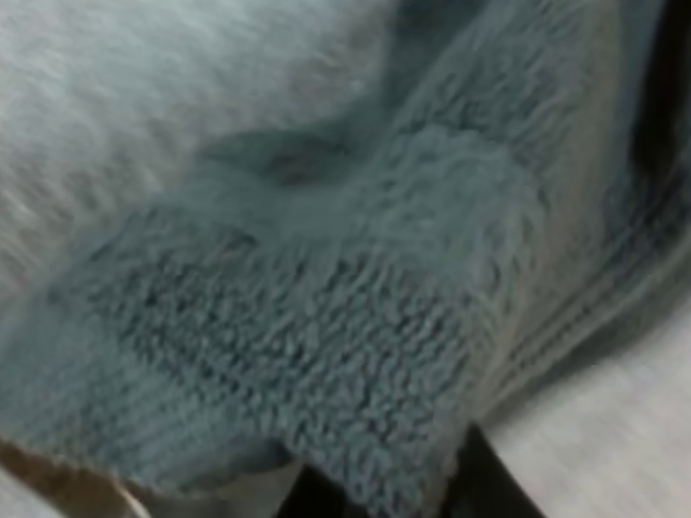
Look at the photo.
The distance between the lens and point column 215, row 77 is 26cm.
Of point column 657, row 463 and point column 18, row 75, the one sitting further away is point column 657, row 463.
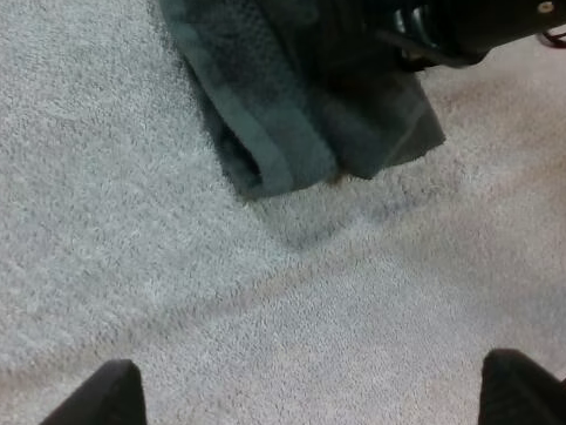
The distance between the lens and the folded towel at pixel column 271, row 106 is 39cm.
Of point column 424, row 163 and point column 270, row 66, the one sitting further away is point column 424, row 163.
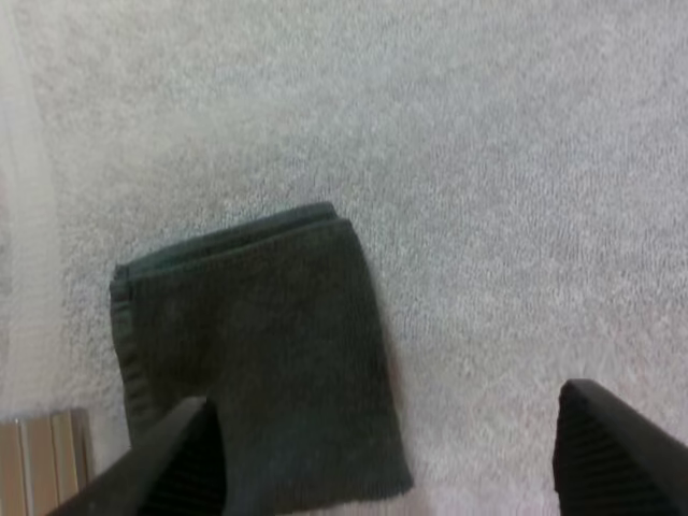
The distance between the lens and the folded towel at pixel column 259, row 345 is 34cm.
